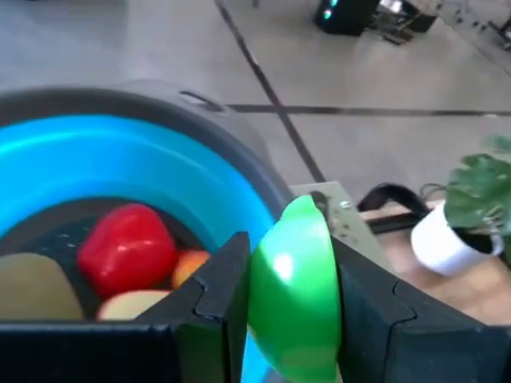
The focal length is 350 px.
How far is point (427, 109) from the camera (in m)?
2.972
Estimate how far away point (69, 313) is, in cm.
15.7
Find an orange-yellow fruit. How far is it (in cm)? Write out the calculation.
Pixel: (192, 256)
Edges: (171, 277), (200, 250)
Span in the image = √((200 − 171)² + (277 − 250)²) = 40 px
True span ≈ 2.5 cm
Distance from the camera = focal length × true span / span in the image = 350 × 2.5 / 40 = 21.9 cm
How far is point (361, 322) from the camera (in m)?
0.070
